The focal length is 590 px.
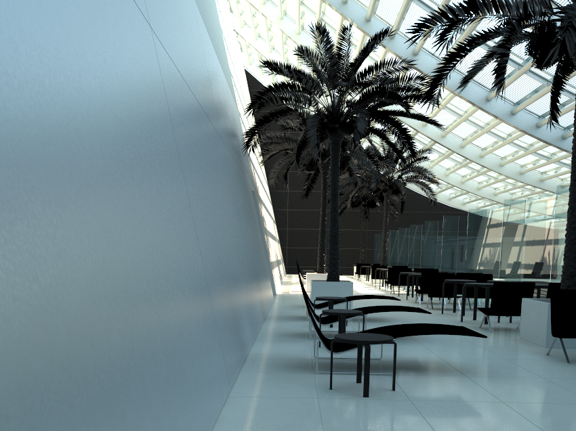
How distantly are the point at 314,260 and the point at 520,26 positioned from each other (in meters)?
31.3

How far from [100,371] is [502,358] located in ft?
20.7

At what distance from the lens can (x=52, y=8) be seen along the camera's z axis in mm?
2830

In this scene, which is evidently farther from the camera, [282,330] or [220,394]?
[282,330]

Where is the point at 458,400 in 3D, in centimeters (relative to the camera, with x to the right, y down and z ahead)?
(153, 163, 508)

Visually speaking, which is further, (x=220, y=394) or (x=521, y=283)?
(x=521, y=283)

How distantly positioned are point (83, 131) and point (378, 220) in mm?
37225

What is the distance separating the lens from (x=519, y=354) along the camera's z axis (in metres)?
7.72

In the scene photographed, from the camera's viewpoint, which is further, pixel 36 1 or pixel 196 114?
pixel 196 114

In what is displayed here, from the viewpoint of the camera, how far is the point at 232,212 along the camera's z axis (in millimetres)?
9507

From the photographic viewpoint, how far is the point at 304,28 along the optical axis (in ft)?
89.9

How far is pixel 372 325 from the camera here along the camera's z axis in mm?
10796

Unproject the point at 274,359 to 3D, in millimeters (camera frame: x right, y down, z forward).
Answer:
(-169, 1731, 6978)

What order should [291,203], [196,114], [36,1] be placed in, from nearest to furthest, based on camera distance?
[36,1], [196,114], [291,203]

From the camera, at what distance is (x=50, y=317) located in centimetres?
193

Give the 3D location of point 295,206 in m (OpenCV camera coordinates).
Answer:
(0.51, -0.56, 39.55)

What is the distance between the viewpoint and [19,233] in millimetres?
1880

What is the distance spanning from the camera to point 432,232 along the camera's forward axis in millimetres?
22643

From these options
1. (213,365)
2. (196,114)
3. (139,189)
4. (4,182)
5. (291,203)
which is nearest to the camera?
(4,182)

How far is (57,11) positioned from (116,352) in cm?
157

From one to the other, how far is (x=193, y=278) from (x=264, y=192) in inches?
941

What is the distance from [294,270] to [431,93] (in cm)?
2969

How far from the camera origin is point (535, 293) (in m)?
13.1
